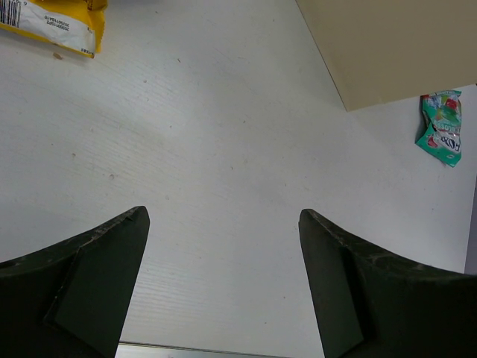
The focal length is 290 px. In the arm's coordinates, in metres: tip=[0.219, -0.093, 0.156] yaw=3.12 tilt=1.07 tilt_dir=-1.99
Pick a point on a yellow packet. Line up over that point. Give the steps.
Yellow packet: pixel (52, 22)
Going straight down, the gripper lands at: (137, 207)
Gap right in the picture ≈ -0.073 m
Gap up in the picture ≈ 0.137 m
Picture right, in the arm's axes = (cos(yaw), sin(yaw)) = (cos(3.12), sin(3.12)) = (-1.000, 0.022)
Picture up, in the arm's axes = (-sin(yaw), cos(yaw)) = (-0.022, -1.000)
Move = gap right × picture right + gap up × picture up = -0.073 × (-1.000, 0.022) + 0.137 × (-0.022, -1.000) = (0.070, -0.139) m
Goal = tip + move = (0.219, -0.093) + (0.070, -0.139) = (0.289, -0.232) m
Length of the move = √(0.070² + (-0.139)²) = 0.156 m
Lined up before the move (within 0.02 m)? 0.156 ≥ 0.02, so no
